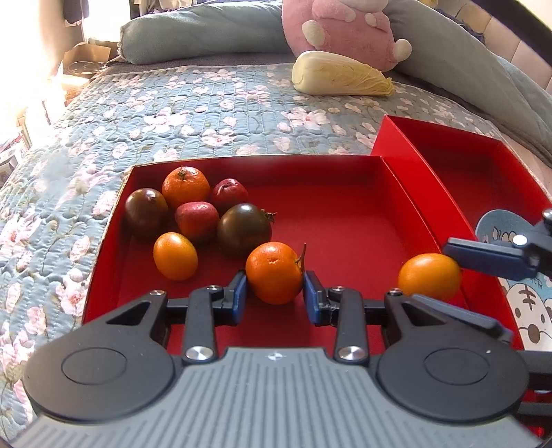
The left gripper takes the stemmed mandarin at (274, 272) and the right gripper takes the napa cabbage, both held across their width. Which gripper is closed further, right arm or left arm?

left arm

If the ratio of the length of the stemmed mandarin at (274, 272) to the length of the napa cabbage were reported as less than 1, would that be an error?

no

